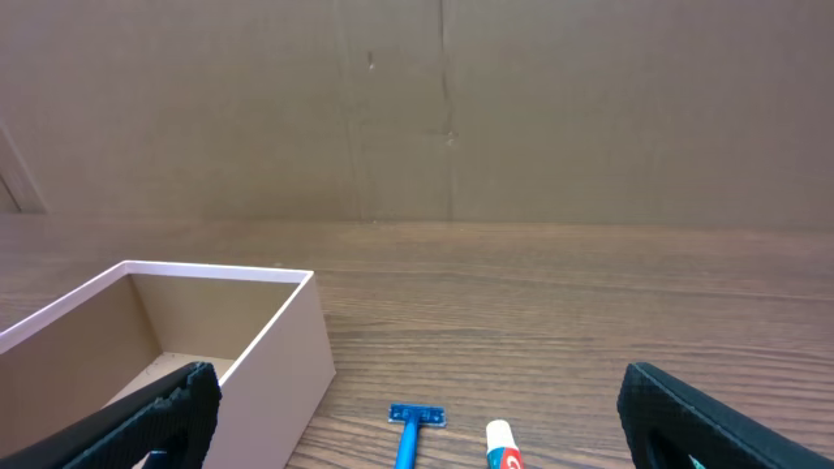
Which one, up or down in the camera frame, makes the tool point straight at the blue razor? Down
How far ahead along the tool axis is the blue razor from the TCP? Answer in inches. 6.1 inches
